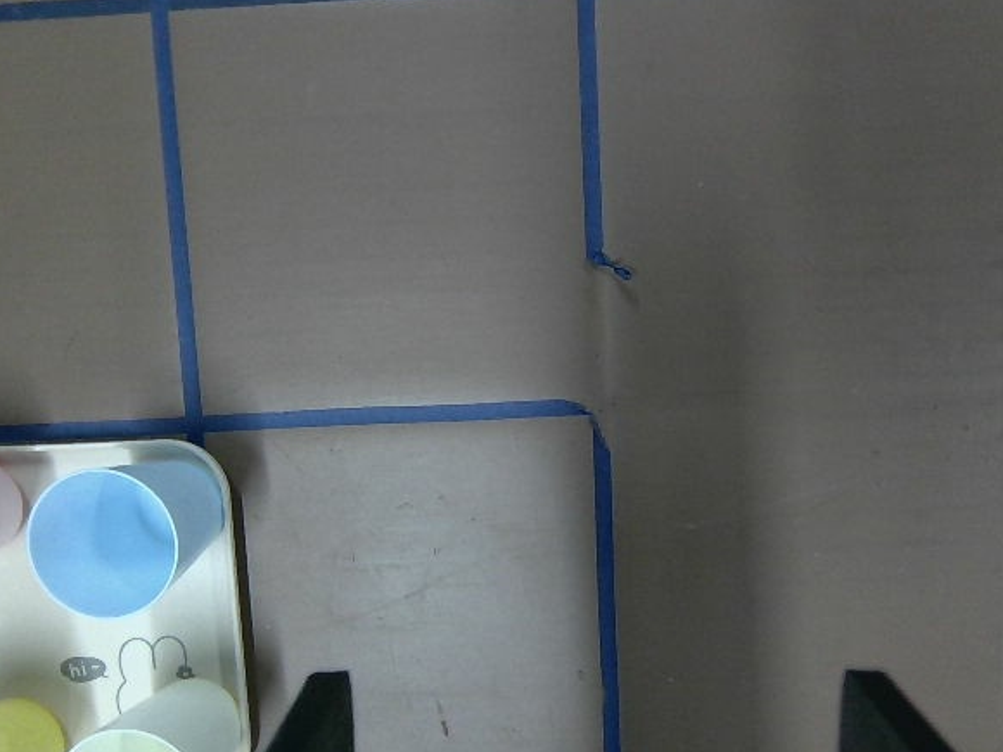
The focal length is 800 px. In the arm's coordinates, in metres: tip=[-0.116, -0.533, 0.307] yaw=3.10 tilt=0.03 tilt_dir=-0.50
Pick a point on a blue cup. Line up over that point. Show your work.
Blue cup: pixel (101, 538)
Where the gripper would land: (576, 446)
Error right in the image ≈ -0.265 m
Error up in the image ≈ -0.045 m
Image right, in the arm's axes = (cos(yaw), sin(yaw)) = (cos(3.10), sin(3.10)) = (-0.999, 0.042)
Image up, in the arm's axes = (-sin(yaw), cos(yaw)) = (-0.042, -0.999)
Move = error right * image right + error up * image up = -0.265 * (-0.999, 0.042) + (-0.045) * (-0.042, -0.999) = (0.267, 0.034) m
Goal = tip + move = (-0.116, -0.533) + (0.267, 0.034) = (0.151, -0.499) m
Length of the move = sqrt(0.267^2 + 0.034^2) = 0.269 m
Lined up to begin with (within 0.02 m)? 0.269 >= 0.02, so no
